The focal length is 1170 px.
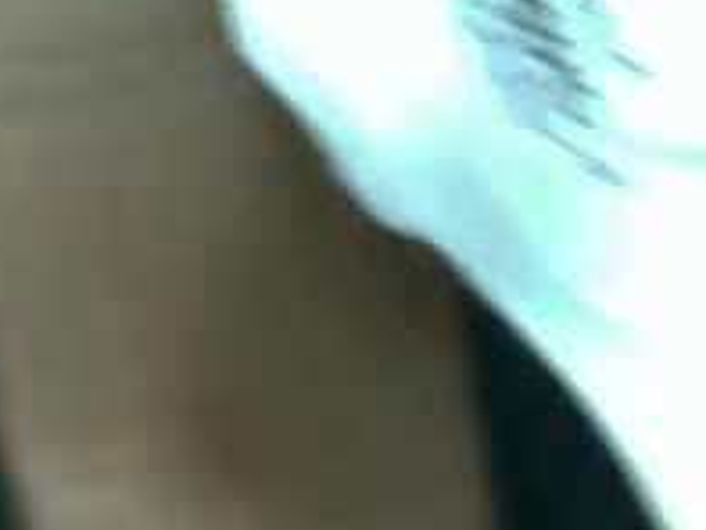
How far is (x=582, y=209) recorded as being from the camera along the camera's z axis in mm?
149

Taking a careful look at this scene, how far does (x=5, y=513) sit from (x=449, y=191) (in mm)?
87

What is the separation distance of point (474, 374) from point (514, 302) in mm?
35

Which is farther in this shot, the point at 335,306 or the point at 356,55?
the point at 335,306

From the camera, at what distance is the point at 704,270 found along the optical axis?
0.15 m

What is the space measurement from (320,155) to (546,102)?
0.193 feet

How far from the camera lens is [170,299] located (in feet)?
0.63

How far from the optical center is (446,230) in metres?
0.16

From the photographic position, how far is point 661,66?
0.15 meters

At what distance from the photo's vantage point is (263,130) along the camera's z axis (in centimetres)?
20.2

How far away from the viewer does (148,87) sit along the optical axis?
20.2 centimetres

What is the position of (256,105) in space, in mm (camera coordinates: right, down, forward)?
(-17, -28, 203)

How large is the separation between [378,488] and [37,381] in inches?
2.28

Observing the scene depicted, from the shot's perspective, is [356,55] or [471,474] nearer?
[356,55]

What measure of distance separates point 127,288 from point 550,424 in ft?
0.23

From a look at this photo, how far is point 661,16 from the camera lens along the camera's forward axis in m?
0.15

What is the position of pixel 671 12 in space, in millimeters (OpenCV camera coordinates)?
(36, -29, 145)

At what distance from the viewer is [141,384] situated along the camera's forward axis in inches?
7.40

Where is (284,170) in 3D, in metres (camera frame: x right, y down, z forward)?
(-0.012, -0.016, 0.200)
